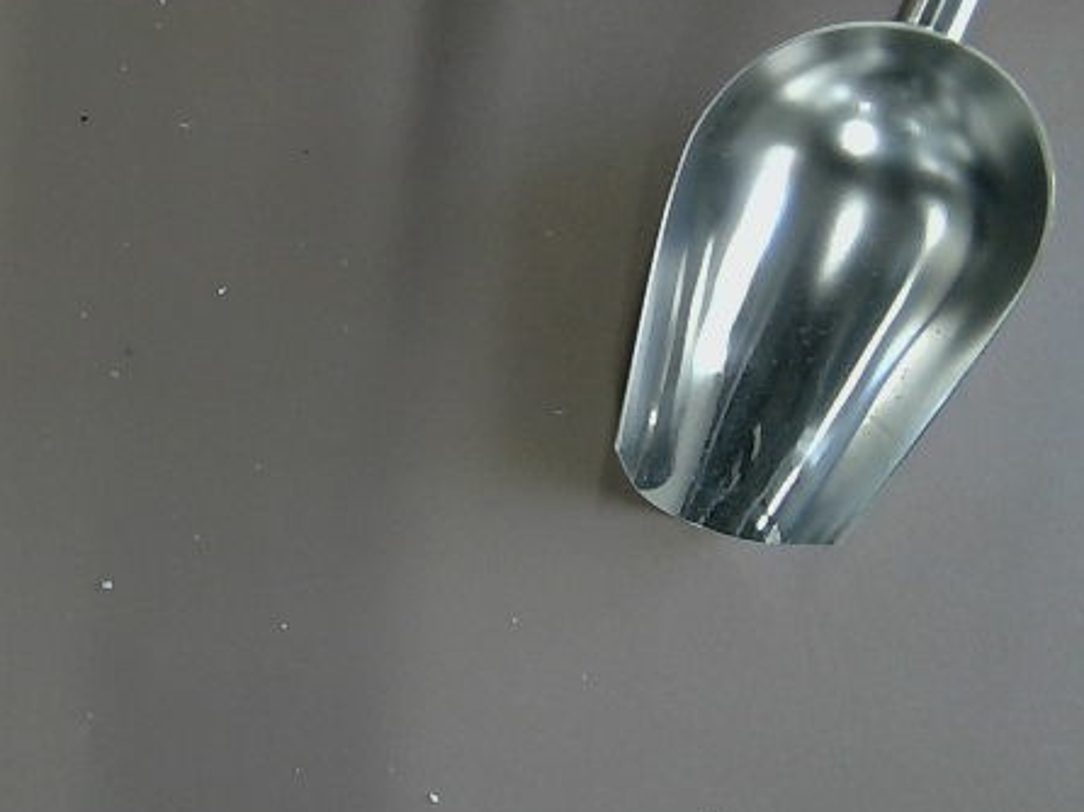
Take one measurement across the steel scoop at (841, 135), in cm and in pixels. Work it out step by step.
Actual size ≈ 9.0 cm
Edges: (719, 95), (1051, 205)
Apparent size = √((1051 - 719)² + (205 - 95)²) = 350 px
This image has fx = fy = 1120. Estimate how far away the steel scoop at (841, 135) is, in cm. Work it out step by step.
Depth = focal length · actual size / apparent size = 1120 · 9.0 / 350 = 28.8 cm
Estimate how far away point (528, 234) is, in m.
0.340
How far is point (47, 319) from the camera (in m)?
0.345
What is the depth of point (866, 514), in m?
0.335
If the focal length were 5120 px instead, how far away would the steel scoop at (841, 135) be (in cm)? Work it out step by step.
Depth = focal length · actual size / apparent size = 5120 · 9.0 / 350 = 131.7 cm
